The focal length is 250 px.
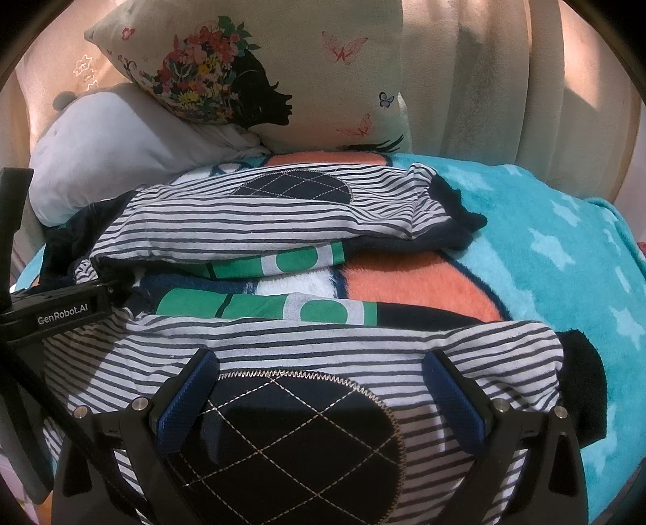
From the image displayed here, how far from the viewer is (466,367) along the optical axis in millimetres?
95

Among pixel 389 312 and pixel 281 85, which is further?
pixel 281 85

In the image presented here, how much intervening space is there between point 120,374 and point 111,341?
2.6 centimetres

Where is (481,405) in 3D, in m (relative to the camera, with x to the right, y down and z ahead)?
(0.055, 0.043, 0.063)

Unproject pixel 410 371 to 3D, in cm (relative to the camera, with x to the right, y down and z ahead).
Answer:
(4.1, 4.2, 10.1)

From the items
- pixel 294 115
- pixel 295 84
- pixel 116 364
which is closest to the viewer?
pixel 116 364

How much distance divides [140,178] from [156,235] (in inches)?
6.82

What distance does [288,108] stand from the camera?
7.99 inches

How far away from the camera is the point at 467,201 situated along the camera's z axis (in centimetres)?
18.6

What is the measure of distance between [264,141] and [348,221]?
0.656ft

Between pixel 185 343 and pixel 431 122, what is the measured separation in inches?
13.28

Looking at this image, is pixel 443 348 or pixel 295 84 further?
pixel 295 84

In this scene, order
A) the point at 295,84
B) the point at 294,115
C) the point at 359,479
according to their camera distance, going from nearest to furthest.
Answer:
the point at 359,479 → the point at 295,84 → the point at 294,115

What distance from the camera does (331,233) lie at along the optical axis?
13.5cm

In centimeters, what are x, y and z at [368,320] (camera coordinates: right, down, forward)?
(2.4, 2.1, 12.0)

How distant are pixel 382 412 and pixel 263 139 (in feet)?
0.95

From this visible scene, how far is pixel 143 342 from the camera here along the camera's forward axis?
11.3cm

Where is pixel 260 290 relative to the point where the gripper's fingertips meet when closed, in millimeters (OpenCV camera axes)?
(-35, -29, 10)

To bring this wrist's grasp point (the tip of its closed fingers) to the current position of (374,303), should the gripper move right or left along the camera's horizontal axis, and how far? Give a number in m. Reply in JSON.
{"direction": "right", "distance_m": 0.027}

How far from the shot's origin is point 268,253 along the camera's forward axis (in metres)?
0.14

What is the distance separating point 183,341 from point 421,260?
0.480 feet

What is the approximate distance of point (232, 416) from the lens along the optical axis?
89 mm

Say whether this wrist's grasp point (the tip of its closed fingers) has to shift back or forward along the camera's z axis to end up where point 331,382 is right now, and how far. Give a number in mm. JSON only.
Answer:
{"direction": "back", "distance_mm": 30}

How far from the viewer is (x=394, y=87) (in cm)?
18.6

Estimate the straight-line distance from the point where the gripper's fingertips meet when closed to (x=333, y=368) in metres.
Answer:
0.03

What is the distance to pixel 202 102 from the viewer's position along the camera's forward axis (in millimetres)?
190

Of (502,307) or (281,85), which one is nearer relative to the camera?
(502,307)
